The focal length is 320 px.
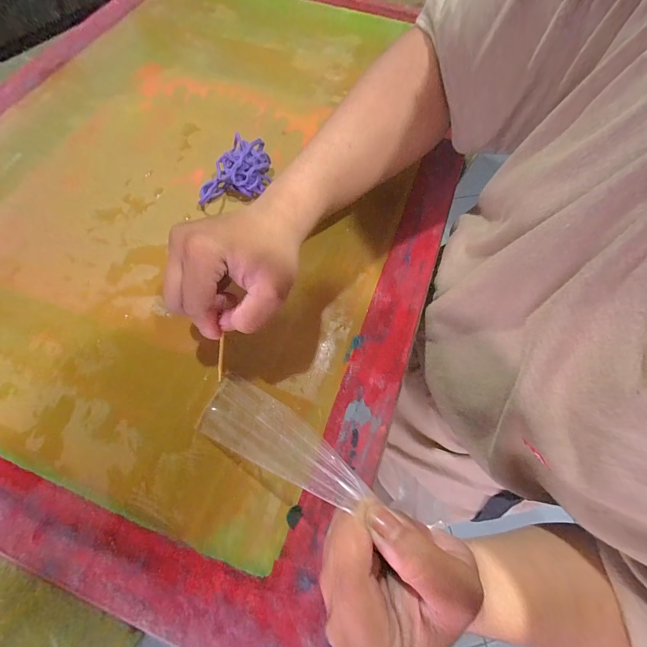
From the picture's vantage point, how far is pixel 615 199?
0.139 metres

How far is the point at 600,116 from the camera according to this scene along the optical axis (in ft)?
0.484

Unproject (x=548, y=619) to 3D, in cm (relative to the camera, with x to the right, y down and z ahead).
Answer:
(13.0, 17.1, 18.3)

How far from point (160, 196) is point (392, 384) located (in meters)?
0.269

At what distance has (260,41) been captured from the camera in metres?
0.423

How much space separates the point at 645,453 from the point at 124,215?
1.278 ft

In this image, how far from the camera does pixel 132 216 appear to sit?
289mm

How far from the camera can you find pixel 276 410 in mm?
200

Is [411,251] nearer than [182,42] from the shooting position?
Yes

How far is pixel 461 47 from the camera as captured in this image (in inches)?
8.51

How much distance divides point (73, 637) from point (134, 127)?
424mm

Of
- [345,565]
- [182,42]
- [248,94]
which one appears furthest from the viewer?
[182,42]

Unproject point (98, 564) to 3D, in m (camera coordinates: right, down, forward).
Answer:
(-0.130, 0.140, 0.183)

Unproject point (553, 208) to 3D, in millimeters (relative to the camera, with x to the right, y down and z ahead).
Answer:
(121, -61, 168)

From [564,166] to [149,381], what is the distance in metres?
0.283

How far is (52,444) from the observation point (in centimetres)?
20.8

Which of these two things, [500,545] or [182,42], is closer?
[500,545]

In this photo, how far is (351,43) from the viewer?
422mm

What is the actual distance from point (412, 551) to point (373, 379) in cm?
11.4

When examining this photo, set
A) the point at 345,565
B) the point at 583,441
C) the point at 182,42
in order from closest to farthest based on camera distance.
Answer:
the point at 345,565
the point at 583,441
the point at 182,42

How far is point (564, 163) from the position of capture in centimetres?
16.2

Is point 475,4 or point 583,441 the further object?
point 475,4

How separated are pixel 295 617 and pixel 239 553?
0.045 metres
